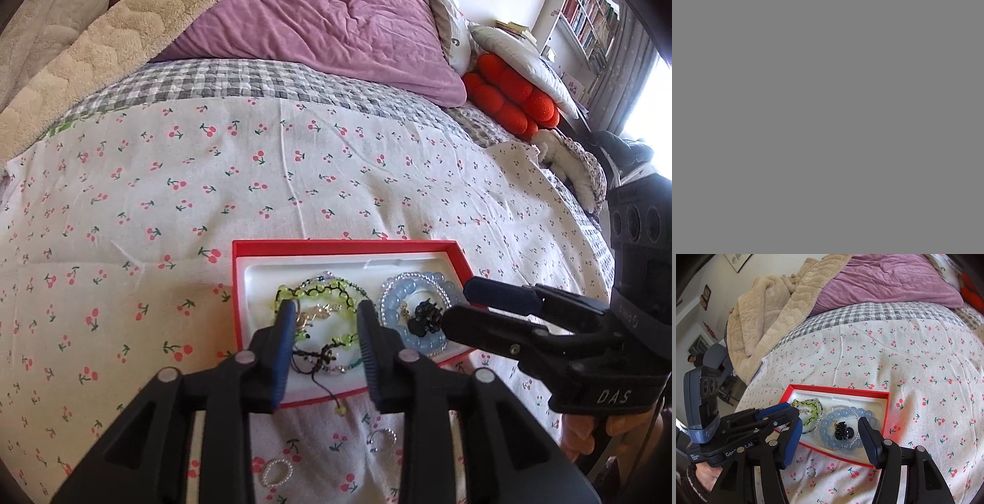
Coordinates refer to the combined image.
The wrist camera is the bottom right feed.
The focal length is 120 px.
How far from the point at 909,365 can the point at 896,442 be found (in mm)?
136

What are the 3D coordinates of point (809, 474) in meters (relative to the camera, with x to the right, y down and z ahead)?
(-0.035, 0.142, 0.158)

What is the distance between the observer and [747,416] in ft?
0.482

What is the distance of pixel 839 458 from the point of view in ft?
0.381

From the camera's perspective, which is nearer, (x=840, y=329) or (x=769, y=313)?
(x=840, y=329)

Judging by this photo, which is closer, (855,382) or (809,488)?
(809,488)

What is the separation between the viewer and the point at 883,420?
0.432 ft

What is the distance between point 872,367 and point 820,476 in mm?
220

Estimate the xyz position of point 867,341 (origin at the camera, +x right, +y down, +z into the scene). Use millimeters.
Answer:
(90, -116, 262)

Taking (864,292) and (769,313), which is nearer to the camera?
(864,292)

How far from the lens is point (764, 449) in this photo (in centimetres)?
6.5

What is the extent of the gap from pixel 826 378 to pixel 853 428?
140 mm

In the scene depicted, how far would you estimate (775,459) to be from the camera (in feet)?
0.197

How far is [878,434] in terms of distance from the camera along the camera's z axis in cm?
8.3

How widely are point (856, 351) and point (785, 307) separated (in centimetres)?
51.5

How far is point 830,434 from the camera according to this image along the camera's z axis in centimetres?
15.1

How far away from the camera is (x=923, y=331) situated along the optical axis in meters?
0.189
